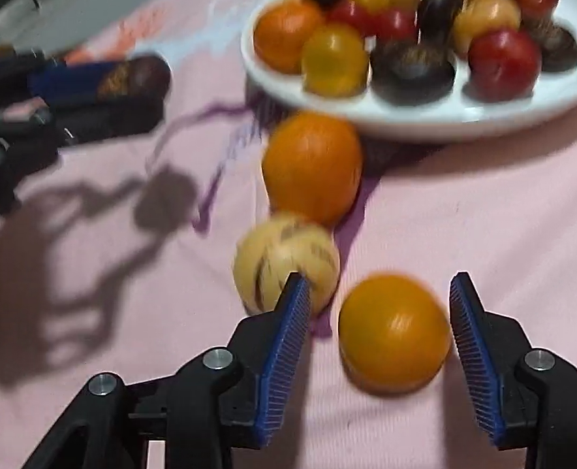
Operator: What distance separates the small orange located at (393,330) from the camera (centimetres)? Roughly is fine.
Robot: 11 centimetres, roughly.
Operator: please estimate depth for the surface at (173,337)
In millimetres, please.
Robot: Looks like 169 millimetres.
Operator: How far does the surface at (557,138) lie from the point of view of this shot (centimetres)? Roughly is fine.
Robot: I'd say 16 centimetres.
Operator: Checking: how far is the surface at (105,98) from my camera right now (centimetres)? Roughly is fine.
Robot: Close to 13 centimetres.
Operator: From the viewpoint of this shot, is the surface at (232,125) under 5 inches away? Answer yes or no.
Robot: No.
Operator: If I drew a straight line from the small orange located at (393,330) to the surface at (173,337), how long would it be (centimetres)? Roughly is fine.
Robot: About 10 centimetres.
